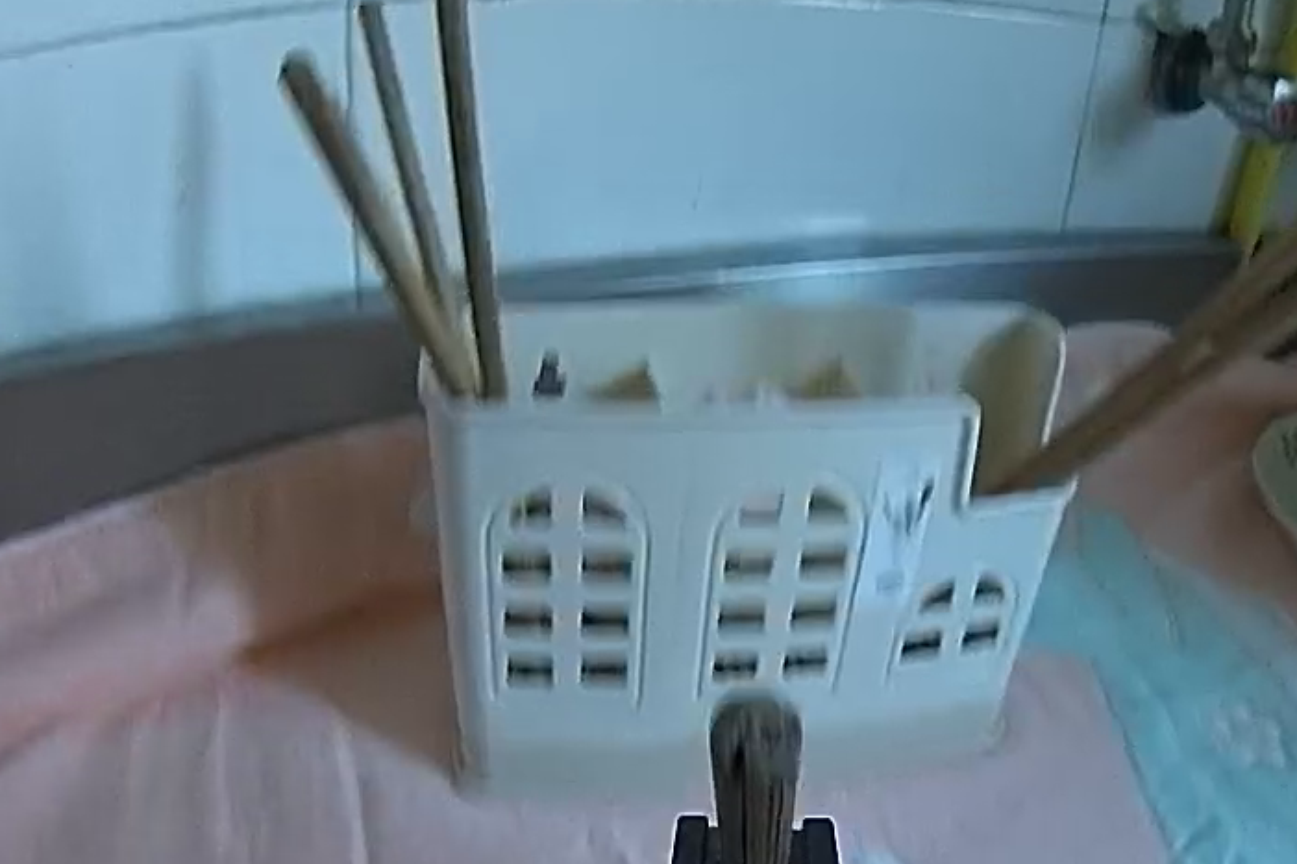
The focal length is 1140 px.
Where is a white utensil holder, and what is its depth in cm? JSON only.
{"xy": [668, 533], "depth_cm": 30.8}
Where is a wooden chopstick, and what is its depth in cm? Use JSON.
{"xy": [308, 98], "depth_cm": 20.4}
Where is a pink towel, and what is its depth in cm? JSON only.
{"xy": [113, 826], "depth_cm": 31.9}
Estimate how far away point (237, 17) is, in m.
0.319
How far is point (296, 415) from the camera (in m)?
0.385
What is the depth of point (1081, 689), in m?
0.430
